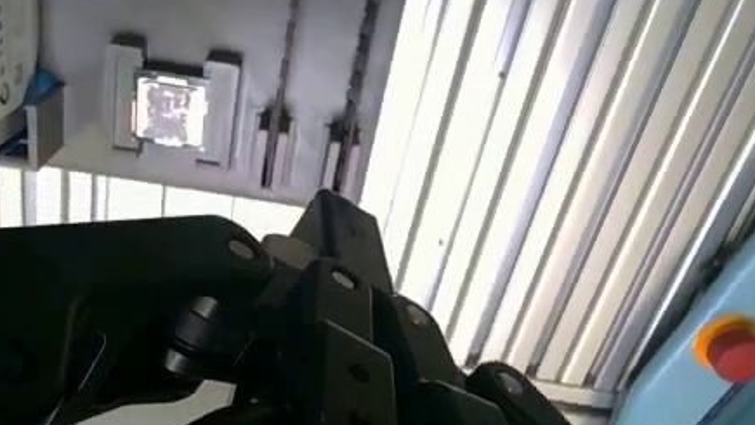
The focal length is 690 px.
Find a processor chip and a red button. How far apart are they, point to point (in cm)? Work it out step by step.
Processor chip: at (169, 103), depth ≈ 33.4 cm
Red button: at (740, 358), depth ≈ 36.4 cm
Difference across the image ≈ 32.6 cm
Depth difference = 36.4 - 33.4 = 3.0 cm
Distance = √(difference across the image² + depth difference²) = √(32.6² + 3.0²) = 32.7 cm
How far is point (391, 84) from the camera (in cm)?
34.7
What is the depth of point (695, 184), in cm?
37.2
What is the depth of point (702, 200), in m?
0.376
